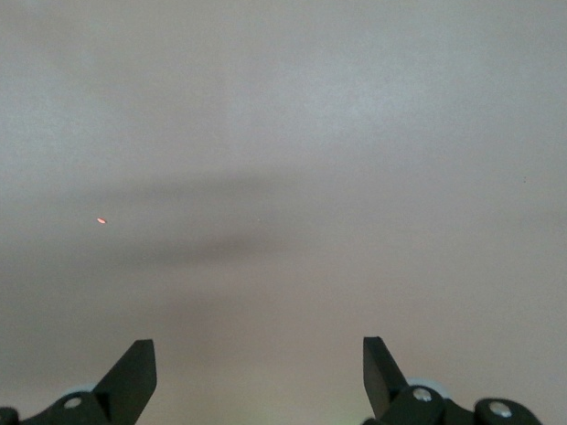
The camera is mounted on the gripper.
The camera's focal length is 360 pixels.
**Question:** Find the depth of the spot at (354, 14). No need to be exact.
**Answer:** It's roughly 51 centimetres from the lens.

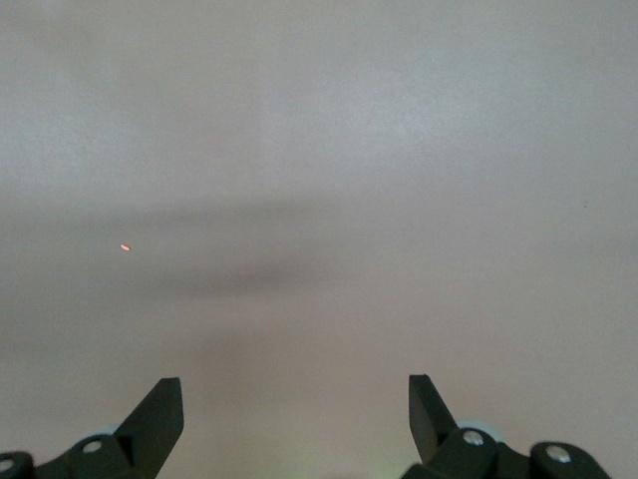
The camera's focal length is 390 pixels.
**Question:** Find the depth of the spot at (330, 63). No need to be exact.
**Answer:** It's roughly 53 centimetres from the lens.

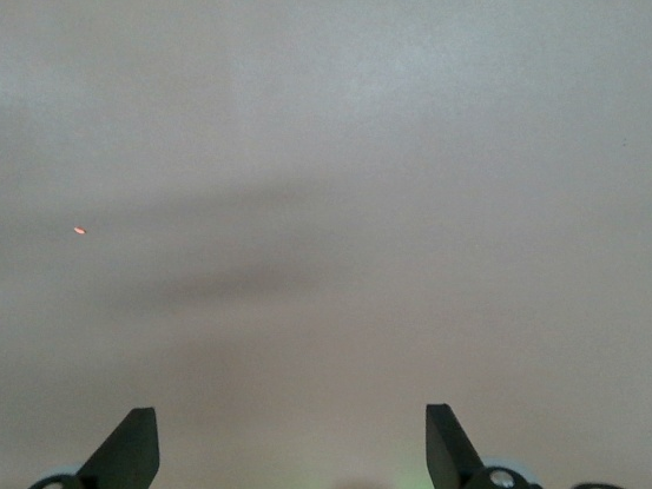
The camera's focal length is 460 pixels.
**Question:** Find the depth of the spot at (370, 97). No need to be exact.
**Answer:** It's roughly 54 centimetres from the lens.

